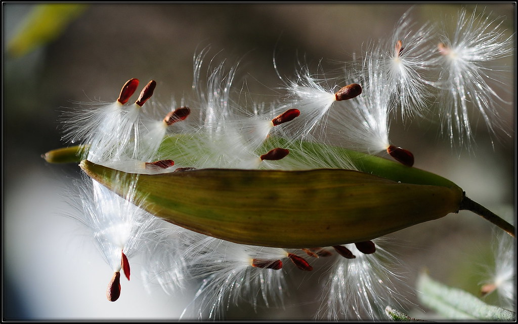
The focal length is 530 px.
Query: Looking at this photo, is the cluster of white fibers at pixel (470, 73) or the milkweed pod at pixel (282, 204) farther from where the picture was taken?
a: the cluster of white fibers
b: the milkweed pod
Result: a
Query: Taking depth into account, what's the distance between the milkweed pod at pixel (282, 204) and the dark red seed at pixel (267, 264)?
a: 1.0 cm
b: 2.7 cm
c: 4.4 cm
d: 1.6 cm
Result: b
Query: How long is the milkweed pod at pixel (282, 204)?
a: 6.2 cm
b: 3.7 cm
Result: a
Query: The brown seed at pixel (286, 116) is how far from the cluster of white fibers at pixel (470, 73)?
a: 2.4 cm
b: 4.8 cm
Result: b
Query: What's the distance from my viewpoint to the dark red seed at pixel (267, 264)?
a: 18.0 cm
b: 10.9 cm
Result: b
